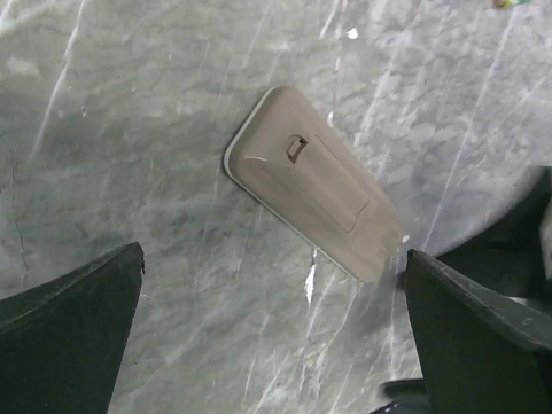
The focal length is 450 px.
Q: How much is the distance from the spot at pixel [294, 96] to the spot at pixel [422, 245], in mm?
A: around 170 mm
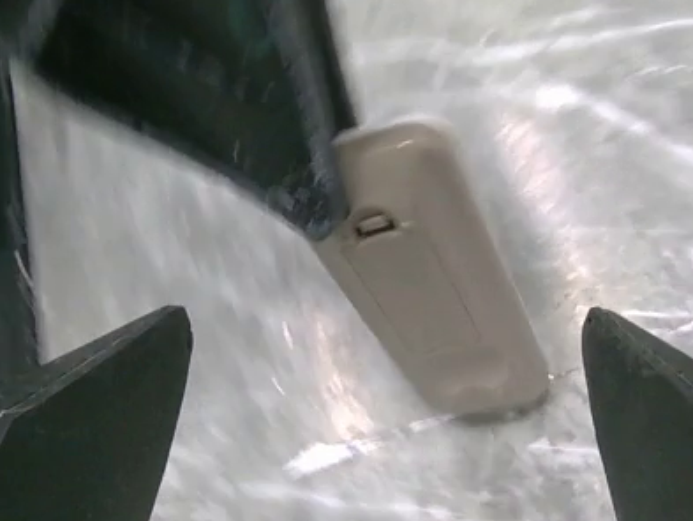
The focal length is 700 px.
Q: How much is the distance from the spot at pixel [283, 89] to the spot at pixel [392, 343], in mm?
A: around 92 mm
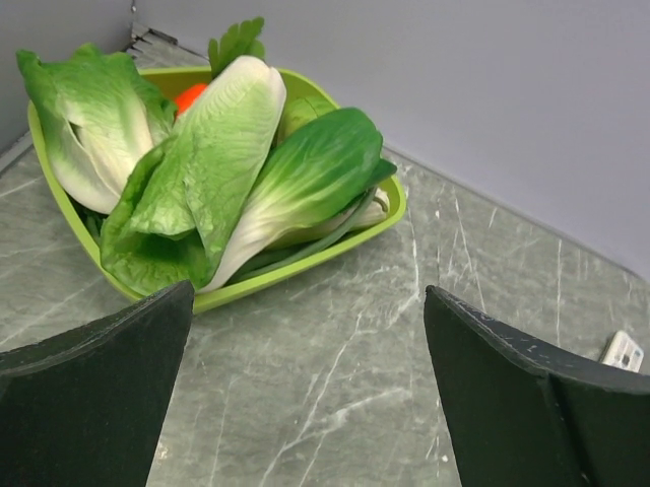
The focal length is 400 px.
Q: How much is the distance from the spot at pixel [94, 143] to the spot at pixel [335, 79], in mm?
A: around 429 mm
